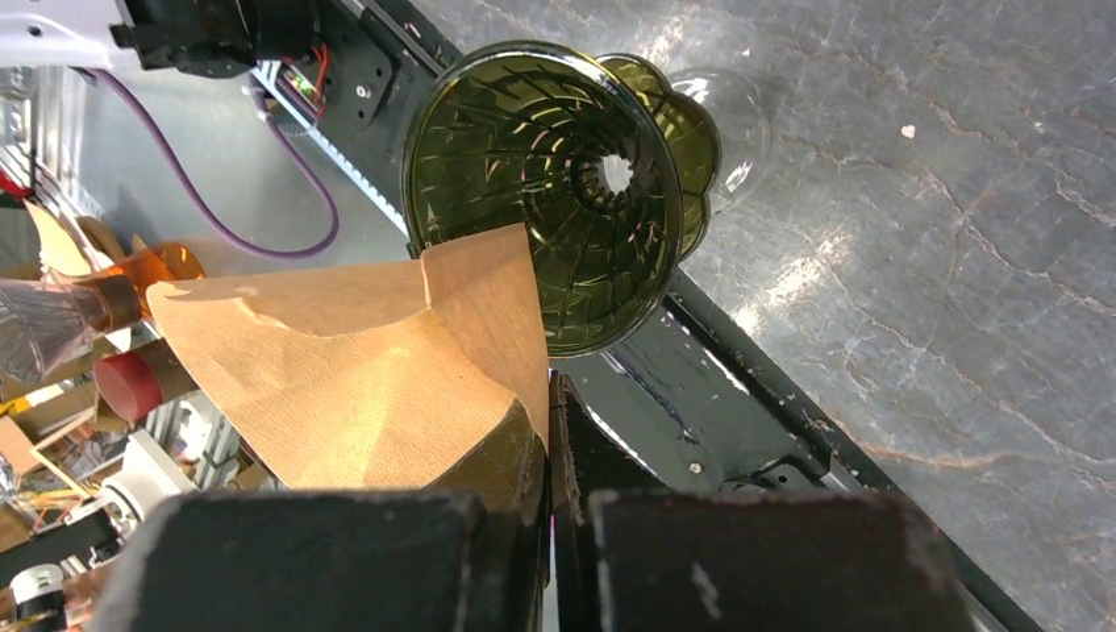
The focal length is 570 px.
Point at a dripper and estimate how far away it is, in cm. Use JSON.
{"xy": [579, 171], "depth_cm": 26.0}
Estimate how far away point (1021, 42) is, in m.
0.270
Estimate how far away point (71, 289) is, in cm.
57.6
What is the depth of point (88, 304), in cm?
58.0
